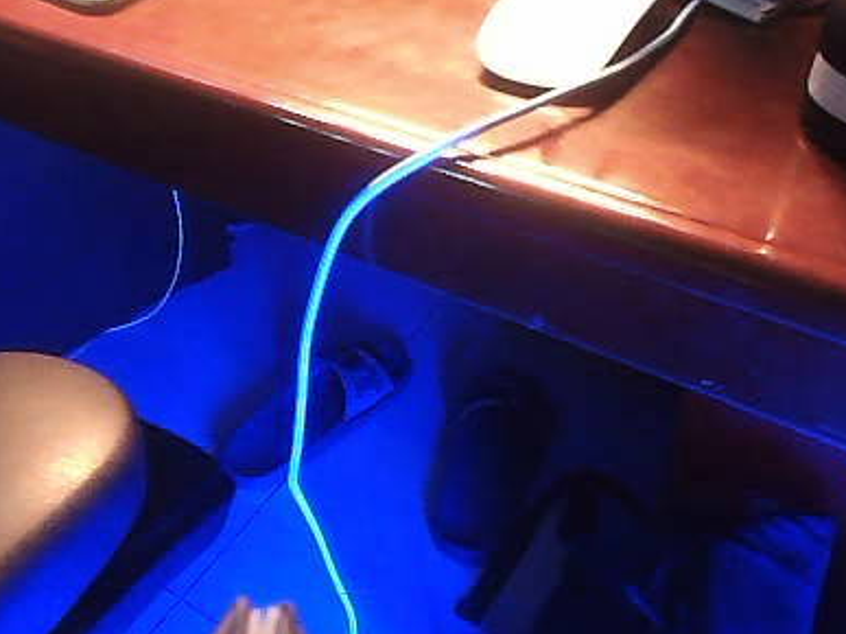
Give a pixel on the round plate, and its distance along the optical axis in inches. Round plate not visible
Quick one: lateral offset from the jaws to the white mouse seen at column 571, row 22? 3.8in to the right
